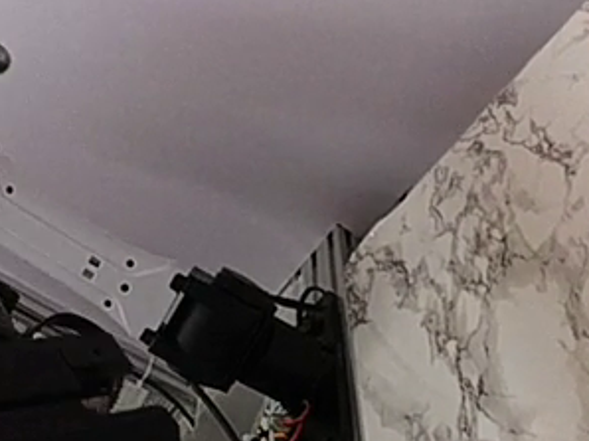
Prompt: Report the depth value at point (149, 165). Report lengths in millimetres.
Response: 718 mm

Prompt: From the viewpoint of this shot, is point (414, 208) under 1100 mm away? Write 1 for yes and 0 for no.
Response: 1

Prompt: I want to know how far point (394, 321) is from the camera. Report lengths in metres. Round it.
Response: 0.52 m

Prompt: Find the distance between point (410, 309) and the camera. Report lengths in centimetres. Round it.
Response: 51 cm

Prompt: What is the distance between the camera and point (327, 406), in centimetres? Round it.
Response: 51 cm

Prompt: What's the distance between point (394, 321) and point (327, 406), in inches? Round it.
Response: 3 in

